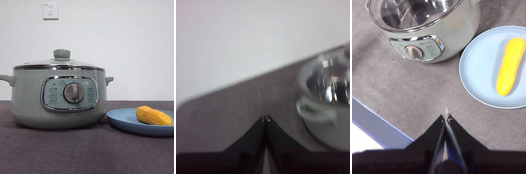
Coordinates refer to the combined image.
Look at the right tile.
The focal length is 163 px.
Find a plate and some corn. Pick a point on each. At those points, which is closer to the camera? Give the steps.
Plate: pixel (479, 69), depth: about 38.4 cm
Corn: pixel (511, 65), depth: about 33.0 cm
Comparison: 33.0 < 38.4
Closer: corn
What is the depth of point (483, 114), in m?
0.346
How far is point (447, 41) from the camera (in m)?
0.350
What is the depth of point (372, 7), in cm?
38.9
